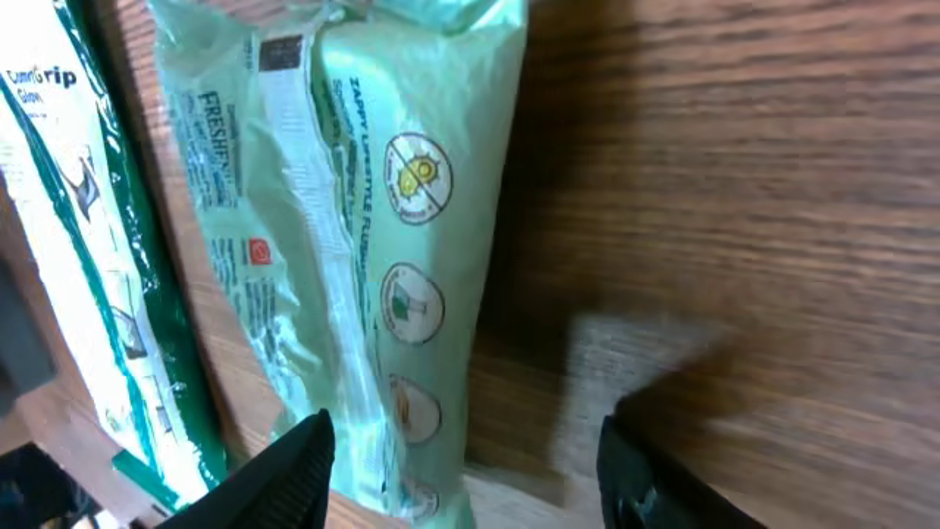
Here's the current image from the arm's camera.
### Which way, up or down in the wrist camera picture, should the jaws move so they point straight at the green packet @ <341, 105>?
Up

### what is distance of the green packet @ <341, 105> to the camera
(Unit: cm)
Approximately 7.0 cm

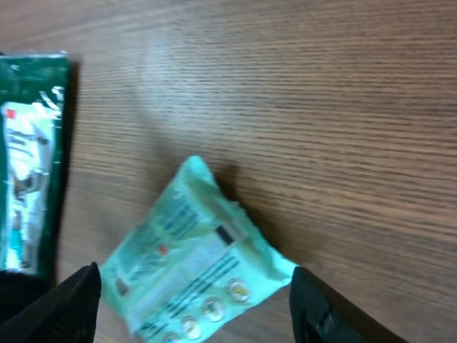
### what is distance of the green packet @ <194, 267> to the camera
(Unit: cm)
Approximately 16.6 cm

